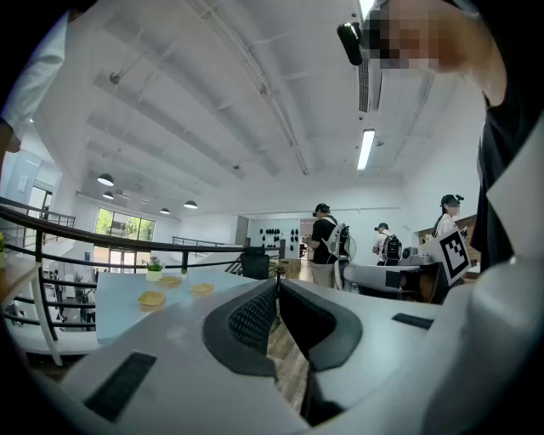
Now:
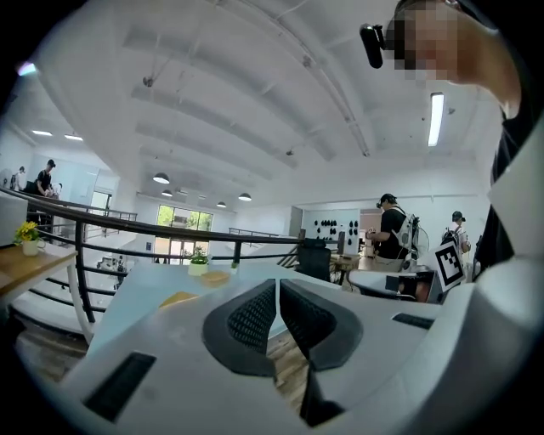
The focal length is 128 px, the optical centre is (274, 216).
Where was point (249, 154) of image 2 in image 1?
[198, 161]
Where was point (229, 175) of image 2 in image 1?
[175, 180]
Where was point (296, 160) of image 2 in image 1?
[244, 172]
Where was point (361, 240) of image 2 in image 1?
[303, 245]
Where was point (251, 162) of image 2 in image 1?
[199, 170]
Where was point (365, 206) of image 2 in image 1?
[306, 216]
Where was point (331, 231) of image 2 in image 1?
[275, 239]
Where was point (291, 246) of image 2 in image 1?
[237, 254]
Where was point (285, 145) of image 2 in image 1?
[233, 159]
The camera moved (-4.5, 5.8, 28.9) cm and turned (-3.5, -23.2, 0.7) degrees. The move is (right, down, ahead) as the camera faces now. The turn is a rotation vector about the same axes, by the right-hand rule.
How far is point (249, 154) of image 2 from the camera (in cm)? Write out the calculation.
Match in image 1: (198, 161)
Lens distortion: too large to triangulate
Depth by eye ≈ 421.7 cm
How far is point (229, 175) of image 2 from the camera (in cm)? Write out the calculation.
Match in image 1: (175, 180)
Lens distortion: too large to triangulate
Depth by eye ≈ 556.3 cm
